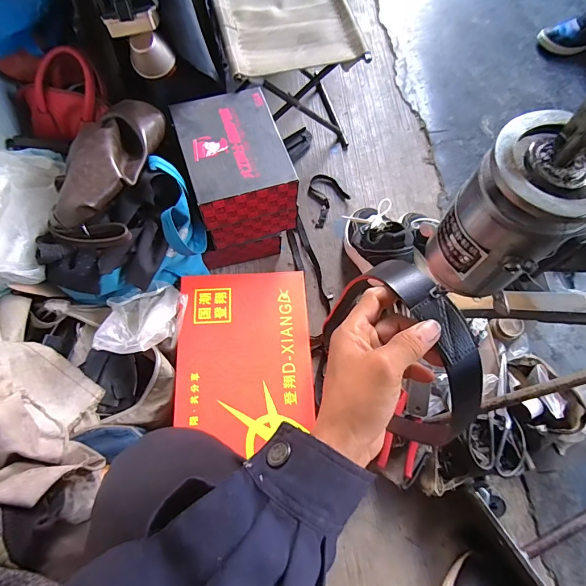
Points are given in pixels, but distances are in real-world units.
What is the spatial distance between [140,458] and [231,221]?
0.412 m

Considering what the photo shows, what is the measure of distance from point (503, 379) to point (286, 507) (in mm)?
550

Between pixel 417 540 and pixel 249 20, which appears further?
pixel 249 20

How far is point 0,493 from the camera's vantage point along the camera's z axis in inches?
15.46

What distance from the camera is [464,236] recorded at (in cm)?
20.8

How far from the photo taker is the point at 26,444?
1.408 ft

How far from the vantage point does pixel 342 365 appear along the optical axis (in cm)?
28.2

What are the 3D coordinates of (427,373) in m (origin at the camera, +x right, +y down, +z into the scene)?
(0.121, 0.073, 0.340)

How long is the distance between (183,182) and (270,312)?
0.245 metres

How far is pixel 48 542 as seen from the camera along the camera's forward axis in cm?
42.4

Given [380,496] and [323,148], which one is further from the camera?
[323,148]

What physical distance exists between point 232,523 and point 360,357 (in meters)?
0.135

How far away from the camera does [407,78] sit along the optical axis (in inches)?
37.37

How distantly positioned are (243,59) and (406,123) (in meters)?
0.446

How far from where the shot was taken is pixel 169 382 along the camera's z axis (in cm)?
58.2

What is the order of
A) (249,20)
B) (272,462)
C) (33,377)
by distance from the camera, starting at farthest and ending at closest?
(249,20), (33,377), (272,462)

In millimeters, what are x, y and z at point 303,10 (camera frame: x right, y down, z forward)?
(20, -523, 702)

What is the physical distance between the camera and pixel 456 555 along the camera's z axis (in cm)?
59.8

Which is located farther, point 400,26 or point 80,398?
point 400,26

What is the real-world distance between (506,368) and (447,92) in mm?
684

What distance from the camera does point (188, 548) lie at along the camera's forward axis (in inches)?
8.71

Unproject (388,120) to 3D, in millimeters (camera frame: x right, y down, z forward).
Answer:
(232, -420, 919)

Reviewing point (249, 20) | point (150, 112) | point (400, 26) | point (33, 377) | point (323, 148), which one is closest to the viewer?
point (33, 377)
